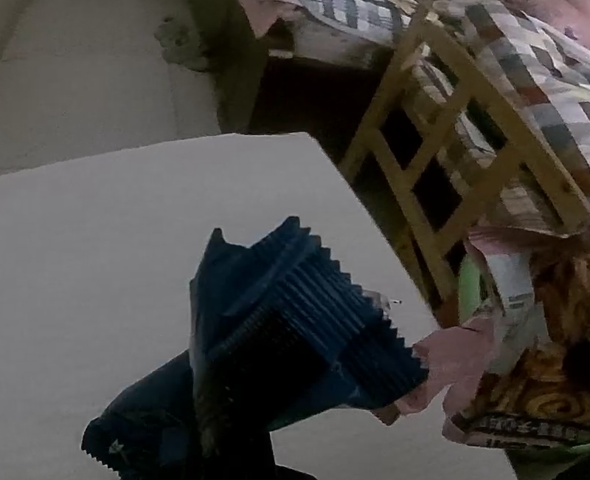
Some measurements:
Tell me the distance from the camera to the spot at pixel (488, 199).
0.715 m
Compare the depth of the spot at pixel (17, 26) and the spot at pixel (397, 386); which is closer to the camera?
the spot at pixel (397, 386)
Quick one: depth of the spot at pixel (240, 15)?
1.047 m
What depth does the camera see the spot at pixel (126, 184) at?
0.398 m
